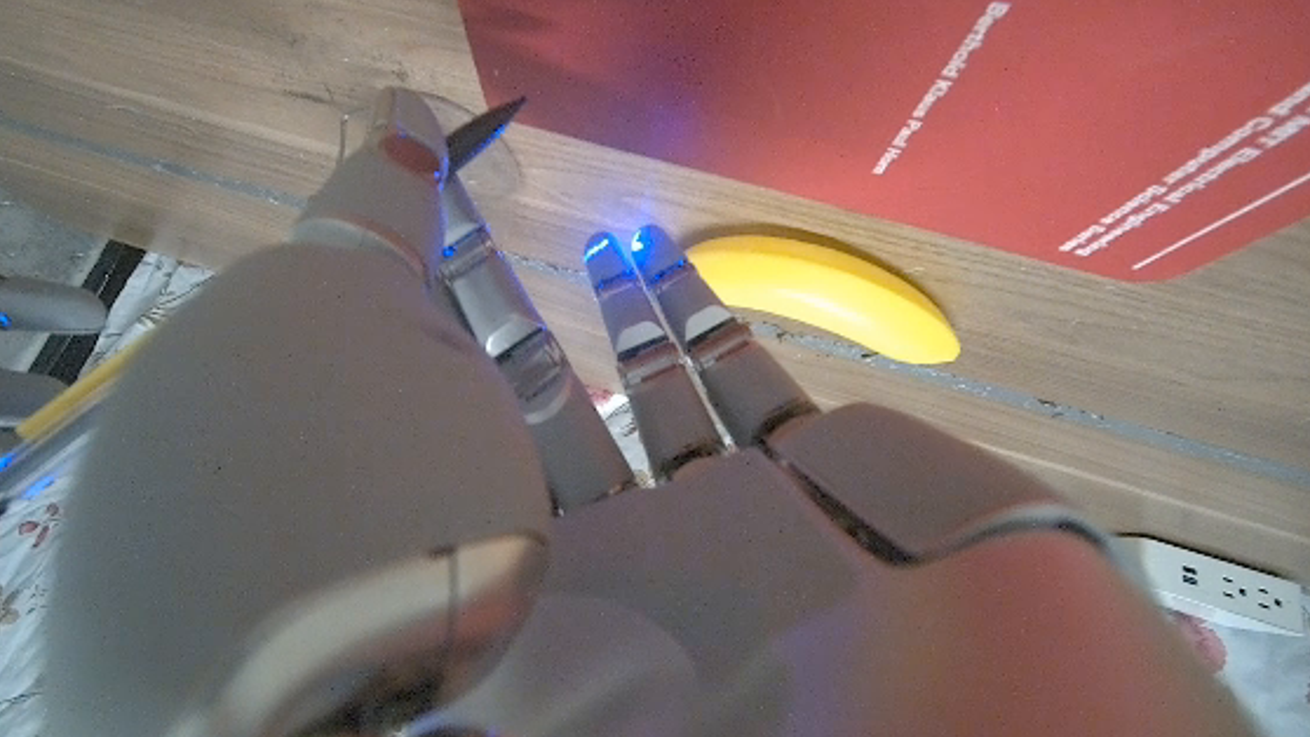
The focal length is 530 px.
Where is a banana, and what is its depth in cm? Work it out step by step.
Location: (782, 275)
Endpoints: (690, 247), (953, 333)
Size in pixels = √((953 - 690)² + (333 - 247)²) = 277 px
Physical size ≈ 14.0 cm
Depth = focal length · physical size / size in pixels = 530 · 14.0 / 277 = 26.8 cm
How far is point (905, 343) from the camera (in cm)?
27.1
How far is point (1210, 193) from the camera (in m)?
0.138
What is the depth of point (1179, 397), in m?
0.286
